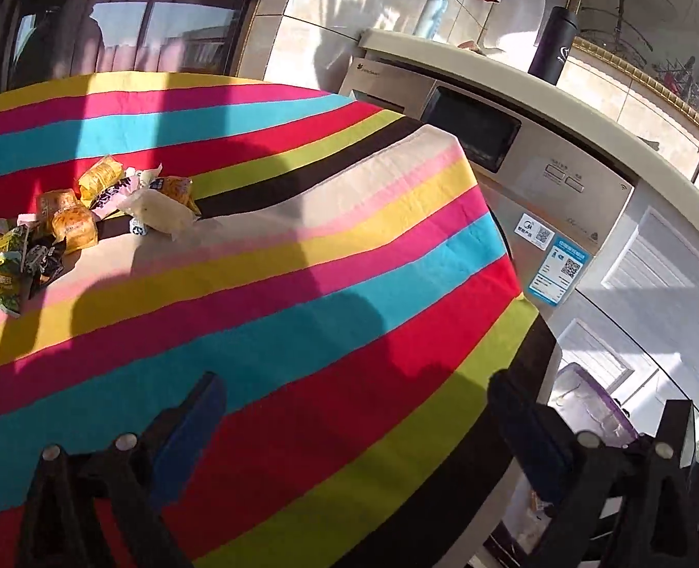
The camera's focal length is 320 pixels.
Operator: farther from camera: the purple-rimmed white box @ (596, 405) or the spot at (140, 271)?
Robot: the purple-rimmed white box @ (596, 405)
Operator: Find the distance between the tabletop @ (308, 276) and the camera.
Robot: 31.6 cm
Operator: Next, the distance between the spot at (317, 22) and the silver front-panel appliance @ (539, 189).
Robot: 53.8 cm
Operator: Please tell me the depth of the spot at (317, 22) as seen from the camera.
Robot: 48.4 cm
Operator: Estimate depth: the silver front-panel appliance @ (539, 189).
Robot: 41.0 cm
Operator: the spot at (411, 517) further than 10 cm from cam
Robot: yes
